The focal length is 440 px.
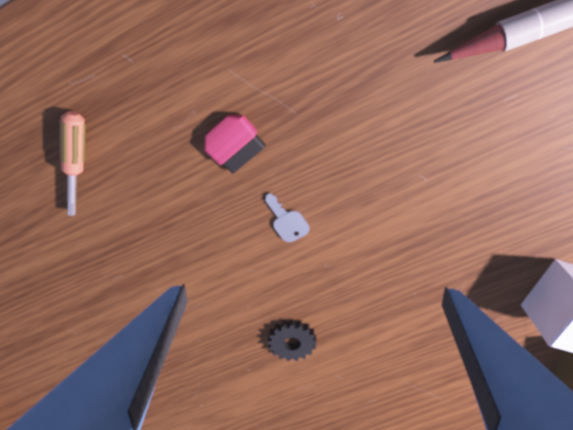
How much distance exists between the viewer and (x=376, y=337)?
36.6cm

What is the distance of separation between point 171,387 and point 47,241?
6.70 inches

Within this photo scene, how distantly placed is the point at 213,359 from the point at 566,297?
28.3cm

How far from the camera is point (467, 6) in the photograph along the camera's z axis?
0.245 metres

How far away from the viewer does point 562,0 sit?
232 millimetres

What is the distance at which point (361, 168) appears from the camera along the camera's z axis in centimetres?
29.3

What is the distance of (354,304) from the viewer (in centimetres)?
34.9

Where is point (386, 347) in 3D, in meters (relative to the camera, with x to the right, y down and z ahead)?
(0.086, 0.114, 0.371)

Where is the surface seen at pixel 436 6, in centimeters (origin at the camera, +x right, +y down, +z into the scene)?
(8.5, -11.8, 24.5)

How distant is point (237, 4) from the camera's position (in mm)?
248

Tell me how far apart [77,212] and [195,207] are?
82 millimetres

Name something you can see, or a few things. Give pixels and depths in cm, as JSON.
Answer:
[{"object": "screwdriver", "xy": [72, 152], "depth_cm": 27.9}, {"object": "key", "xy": [287, 220], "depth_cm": 31.0}, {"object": "plug", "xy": [233, 142], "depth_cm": 27.7}, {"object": "gear", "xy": [291, 332], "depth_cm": 35.4}, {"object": "marker", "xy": [547, 20], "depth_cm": 23.2}]

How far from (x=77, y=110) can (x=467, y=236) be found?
278mm

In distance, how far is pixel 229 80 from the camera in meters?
0.268

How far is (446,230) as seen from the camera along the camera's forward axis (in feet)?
1.034
